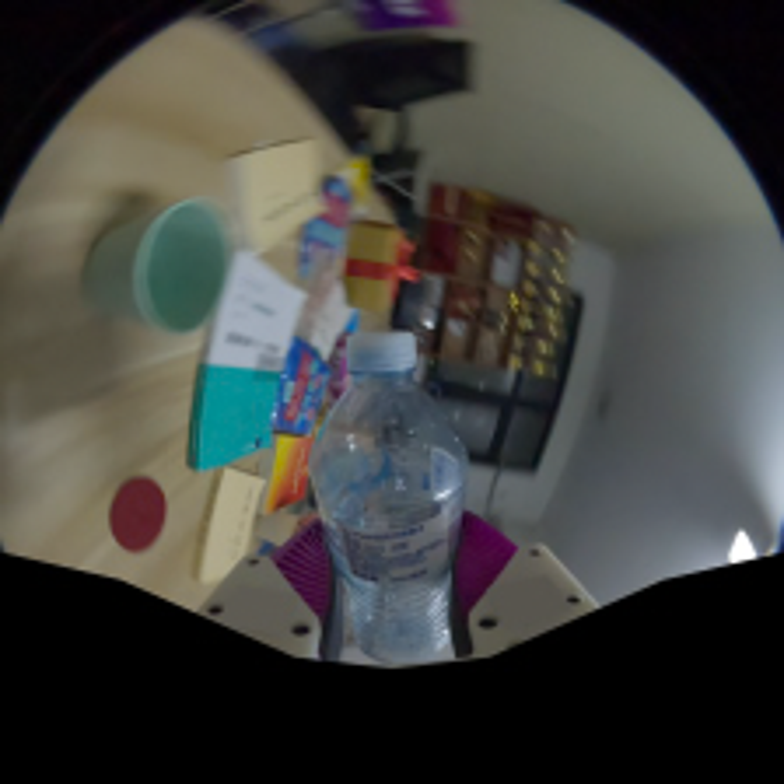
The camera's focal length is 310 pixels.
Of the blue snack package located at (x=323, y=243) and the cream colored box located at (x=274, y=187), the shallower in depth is the cream colored box.
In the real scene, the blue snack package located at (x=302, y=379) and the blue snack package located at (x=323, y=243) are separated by 263 millimeters, point to point.
